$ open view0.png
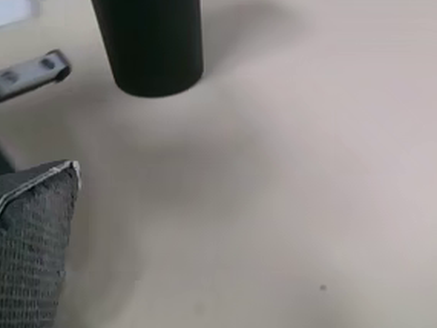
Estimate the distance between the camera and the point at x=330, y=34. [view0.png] ~0.414 m.
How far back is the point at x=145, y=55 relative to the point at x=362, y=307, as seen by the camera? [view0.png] ~0.123 m.
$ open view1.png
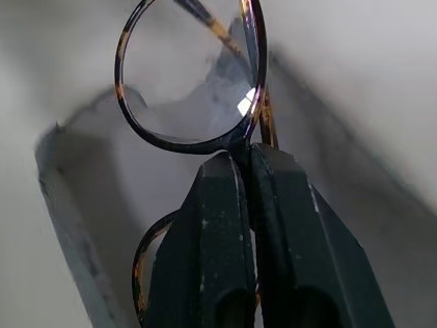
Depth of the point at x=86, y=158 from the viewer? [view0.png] ~0.327 m.
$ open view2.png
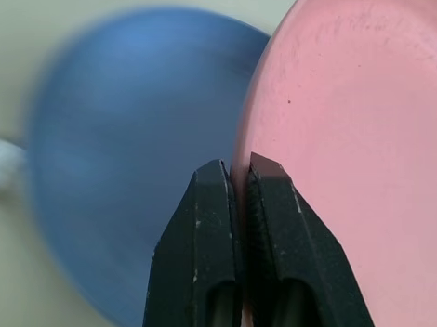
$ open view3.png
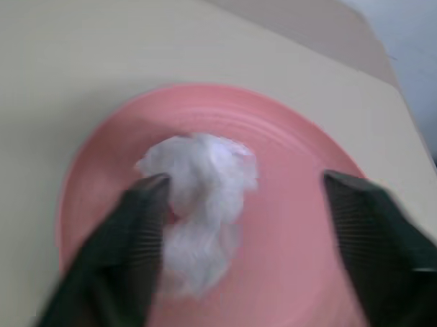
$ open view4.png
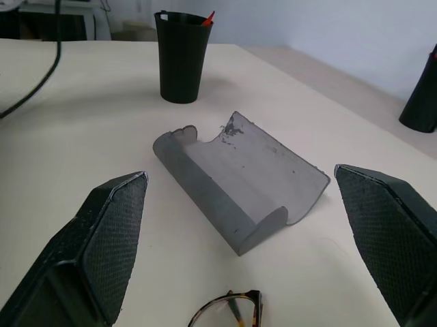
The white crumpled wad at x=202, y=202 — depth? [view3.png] ~0.149 m.
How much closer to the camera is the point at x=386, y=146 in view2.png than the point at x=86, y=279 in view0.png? 0.103 m.
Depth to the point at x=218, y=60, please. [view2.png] ~0.246 m.
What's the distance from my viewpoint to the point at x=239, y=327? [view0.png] ~0.232 m.
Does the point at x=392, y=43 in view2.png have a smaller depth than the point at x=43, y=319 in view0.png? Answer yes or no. No.
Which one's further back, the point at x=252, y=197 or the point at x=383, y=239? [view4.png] The point at x=252, y=197.
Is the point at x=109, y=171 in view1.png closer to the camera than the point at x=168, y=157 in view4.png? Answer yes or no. Yes.
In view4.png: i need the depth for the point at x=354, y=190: ~0.089 m.
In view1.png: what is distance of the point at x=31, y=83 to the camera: ~0.227 m.
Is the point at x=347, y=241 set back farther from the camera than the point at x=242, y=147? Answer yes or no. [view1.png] No.
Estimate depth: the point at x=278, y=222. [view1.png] ~0.068 m.
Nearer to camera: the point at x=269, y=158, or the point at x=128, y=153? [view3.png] The point at x=128, y=153.
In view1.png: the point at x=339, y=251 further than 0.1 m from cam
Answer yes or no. No.
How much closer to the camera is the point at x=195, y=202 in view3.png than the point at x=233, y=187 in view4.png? 0.122 m.
